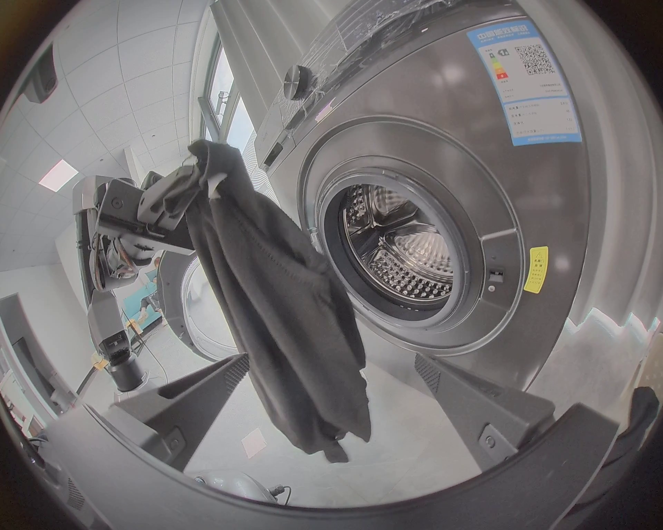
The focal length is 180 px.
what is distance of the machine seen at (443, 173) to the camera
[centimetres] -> About 15.9 cm from the camera.
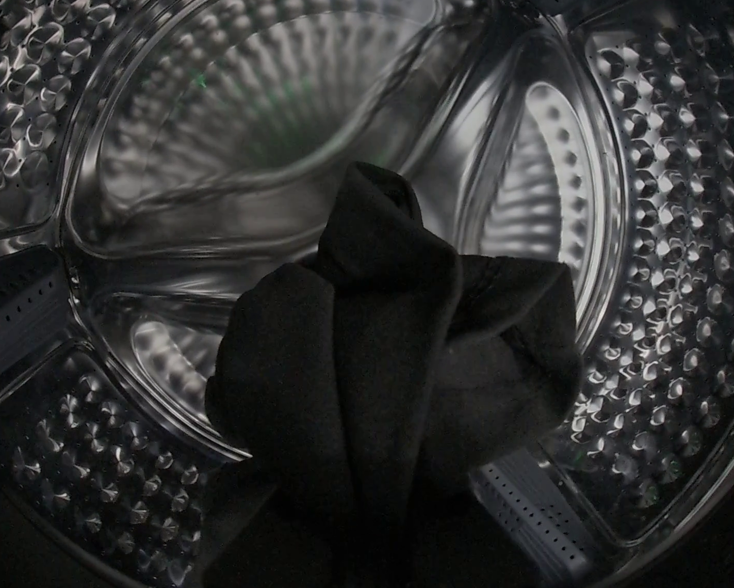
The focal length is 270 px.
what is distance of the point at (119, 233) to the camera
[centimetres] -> About 14.5 cm from the camera.
